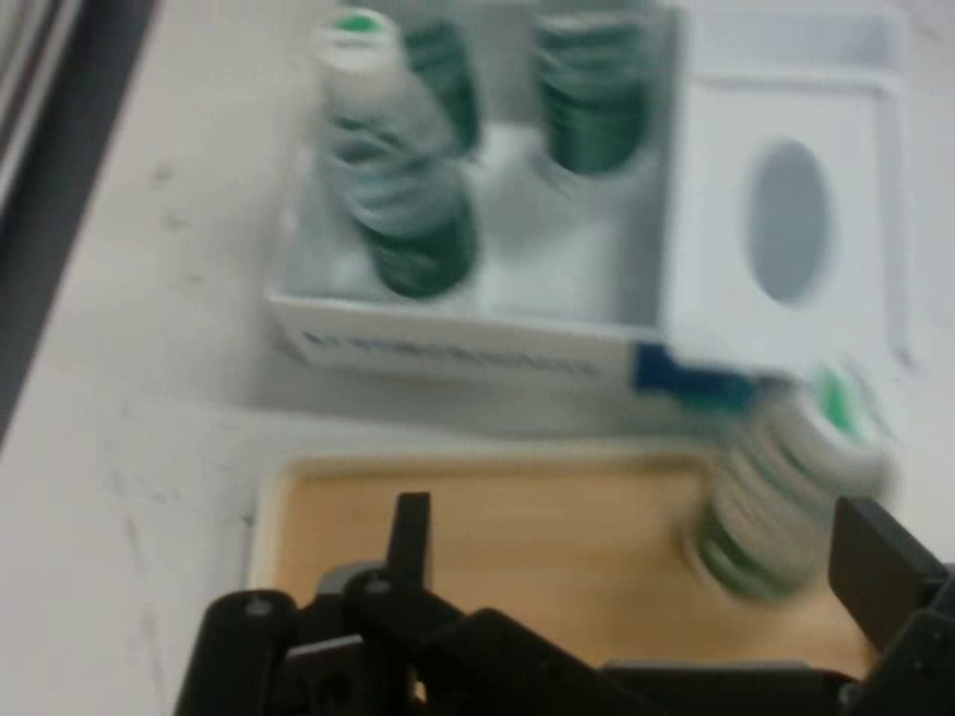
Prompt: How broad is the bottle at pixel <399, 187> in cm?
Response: 6.0 centimetres

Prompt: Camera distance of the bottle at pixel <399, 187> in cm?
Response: 39.9 centimetres

